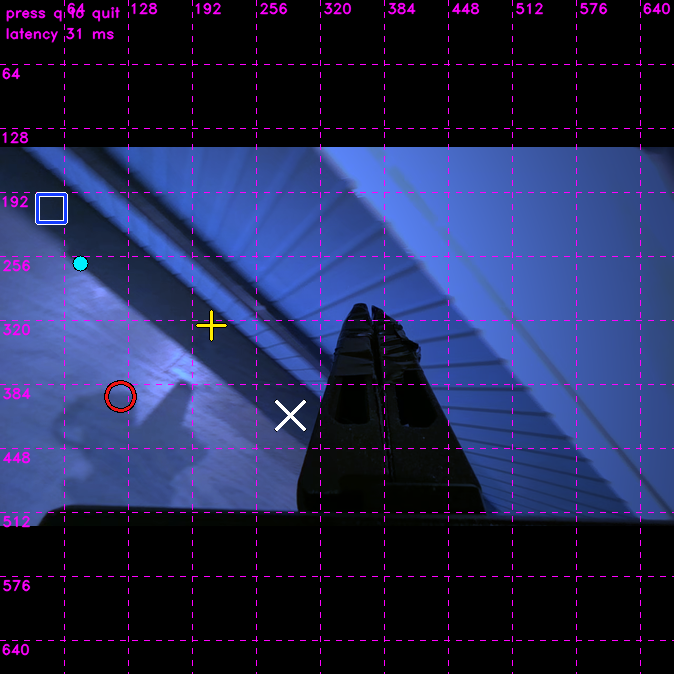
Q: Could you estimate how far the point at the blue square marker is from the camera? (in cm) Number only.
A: 42.1
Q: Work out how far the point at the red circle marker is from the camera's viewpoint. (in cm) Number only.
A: 42.8
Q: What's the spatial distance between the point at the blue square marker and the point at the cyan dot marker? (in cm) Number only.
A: 7.4
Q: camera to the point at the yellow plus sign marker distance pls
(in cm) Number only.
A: 48.8
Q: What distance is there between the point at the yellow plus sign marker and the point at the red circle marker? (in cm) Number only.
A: 14.5
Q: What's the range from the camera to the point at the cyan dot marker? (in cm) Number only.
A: 42.7
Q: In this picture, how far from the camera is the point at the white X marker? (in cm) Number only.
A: 52.6
